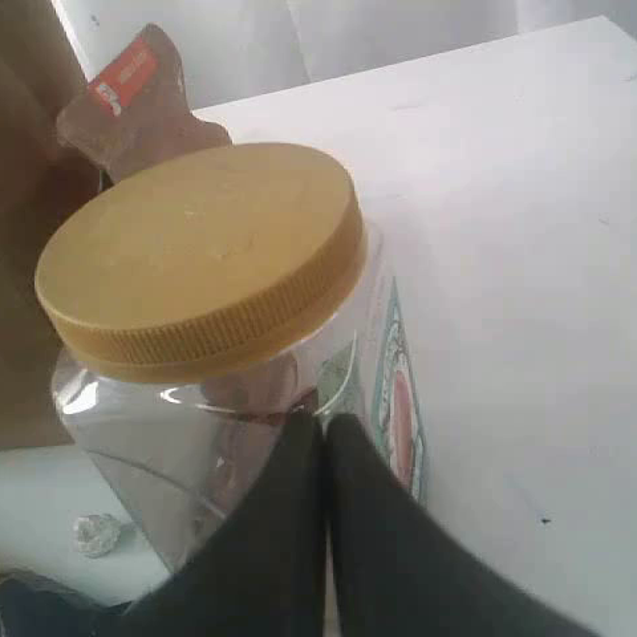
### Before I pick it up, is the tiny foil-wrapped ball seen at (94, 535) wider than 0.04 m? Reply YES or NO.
NO

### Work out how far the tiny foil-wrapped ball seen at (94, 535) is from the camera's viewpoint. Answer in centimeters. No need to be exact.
32 cm

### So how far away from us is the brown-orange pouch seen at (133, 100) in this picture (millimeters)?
269 mm

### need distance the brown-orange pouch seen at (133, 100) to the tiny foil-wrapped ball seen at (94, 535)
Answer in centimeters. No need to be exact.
20 cm

